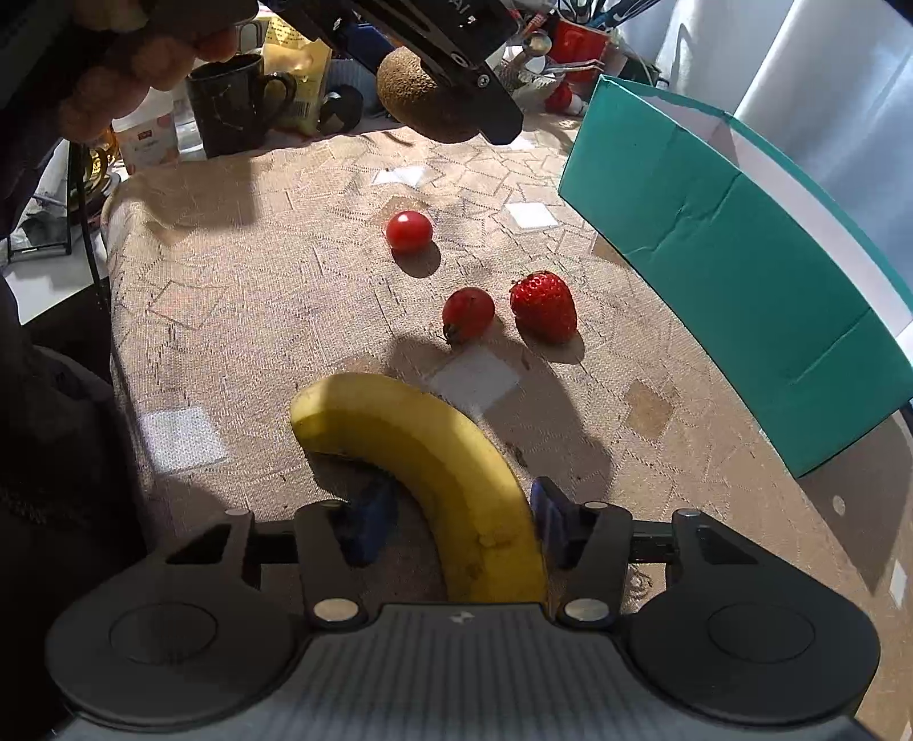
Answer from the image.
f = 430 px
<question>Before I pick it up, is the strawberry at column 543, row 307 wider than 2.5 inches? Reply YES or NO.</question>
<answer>NO</answer>
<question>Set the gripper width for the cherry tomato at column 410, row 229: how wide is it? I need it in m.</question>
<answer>My estimate is 0.027 meters.</answer>
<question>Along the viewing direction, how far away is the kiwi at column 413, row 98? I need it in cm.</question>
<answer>The camera is 13.2 centimeters from the kiwi at column 413, row 98.</answer>
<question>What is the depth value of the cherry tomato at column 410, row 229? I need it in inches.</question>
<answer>It's about 9.1 inches away.</answer>
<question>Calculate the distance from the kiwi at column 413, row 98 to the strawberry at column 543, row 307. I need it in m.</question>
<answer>approx 0.120 meters</answer>
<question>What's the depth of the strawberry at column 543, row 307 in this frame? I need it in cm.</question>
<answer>Approximately 21.3 centimeters.</answer>
